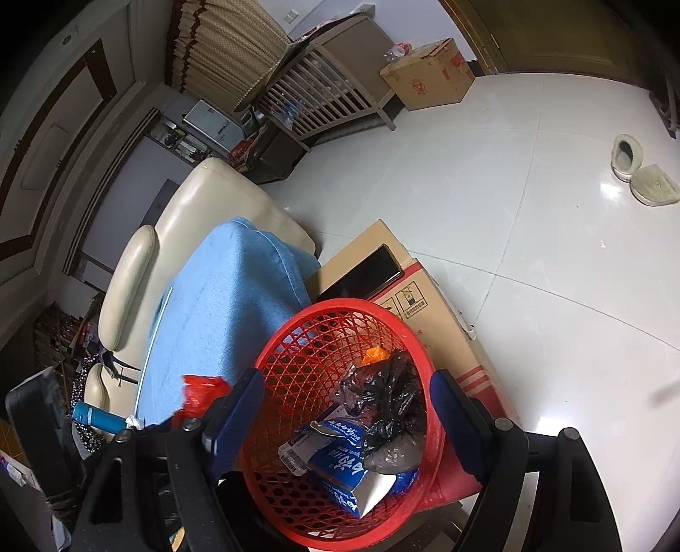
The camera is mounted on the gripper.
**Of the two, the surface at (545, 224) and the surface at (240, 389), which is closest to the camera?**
The surface at (240, 389), I think.

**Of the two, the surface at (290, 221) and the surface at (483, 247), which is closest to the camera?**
The surface at (483, 247), I think.

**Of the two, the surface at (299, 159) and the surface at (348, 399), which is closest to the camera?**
The surface at (348, 399), I think.

